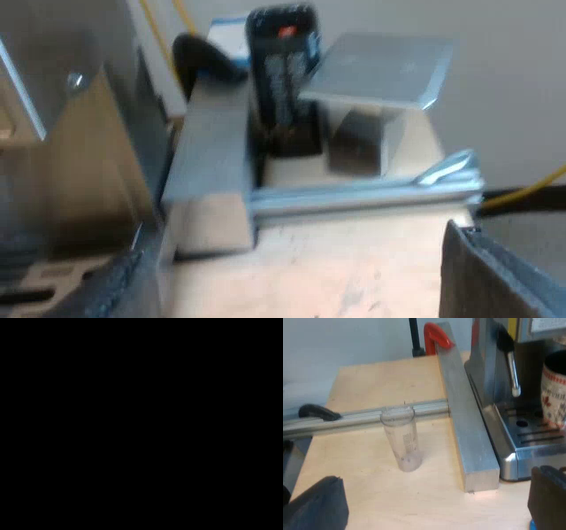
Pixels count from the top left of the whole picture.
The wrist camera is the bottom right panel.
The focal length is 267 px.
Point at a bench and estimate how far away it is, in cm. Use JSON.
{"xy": [371, 388], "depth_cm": 67.5}
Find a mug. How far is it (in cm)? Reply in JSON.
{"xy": [555, 391], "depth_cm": 36.4}
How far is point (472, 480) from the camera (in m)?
0.391
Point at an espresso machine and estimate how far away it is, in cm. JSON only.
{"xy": [486, 362], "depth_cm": 43.4}
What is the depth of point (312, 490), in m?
0.104
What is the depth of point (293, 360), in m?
1.172
